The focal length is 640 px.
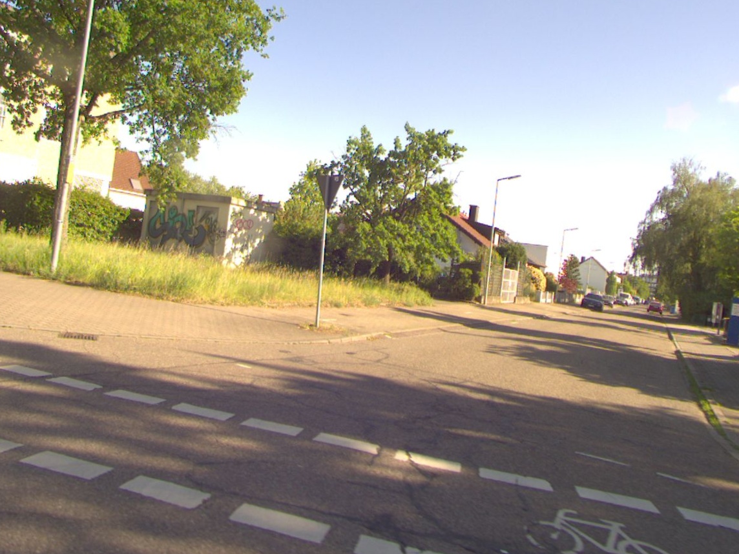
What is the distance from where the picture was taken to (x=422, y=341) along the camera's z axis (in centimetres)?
1400

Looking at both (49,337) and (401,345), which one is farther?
(401,345)

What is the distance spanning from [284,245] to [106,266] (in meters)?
11.3

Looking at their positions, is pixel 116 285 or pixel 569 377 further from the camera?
pixel 116 285

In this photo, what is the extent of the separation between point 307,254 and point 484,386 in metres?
17.6

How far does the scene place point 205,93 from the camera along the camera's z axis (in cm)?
1933

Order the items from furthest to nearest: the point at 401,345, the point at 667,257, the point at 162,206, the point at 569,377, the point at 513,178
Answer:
the point at 667,257 > the point at 513,178 > the point at 162,206 > the point at 401,345 > the point at 569,377

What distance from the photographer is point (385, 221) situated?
23.7m

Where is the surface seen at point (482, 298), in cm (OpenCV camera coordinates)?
(595, 110, 3432)

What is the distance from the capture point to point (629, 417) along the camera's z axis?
8521 mm

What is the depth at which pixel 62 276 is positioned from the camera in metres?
13.3

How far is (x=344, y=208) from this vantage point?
27.5m

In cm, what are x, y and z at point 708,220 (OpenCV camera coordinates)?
(2961, -485, 5724)

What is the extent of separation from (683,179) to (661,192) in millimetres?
5242

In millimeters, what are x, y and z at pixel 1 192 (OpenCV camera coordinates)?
(-14207, -3135, 23840)

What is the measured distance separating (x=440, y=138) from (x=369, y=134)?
3.35 meters

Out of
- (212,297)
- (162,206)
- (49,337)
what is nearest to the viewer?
(49,337)

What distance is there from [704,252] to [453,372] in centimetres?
5617

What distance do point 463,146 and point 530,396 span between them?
60.8 ft

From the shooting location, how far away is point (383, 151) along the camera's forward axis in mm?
24498

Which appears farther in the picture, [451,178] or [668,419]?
[451,178]

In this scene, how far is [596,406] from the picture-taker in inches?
353

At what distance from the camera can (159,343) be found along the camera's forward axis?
912 cm
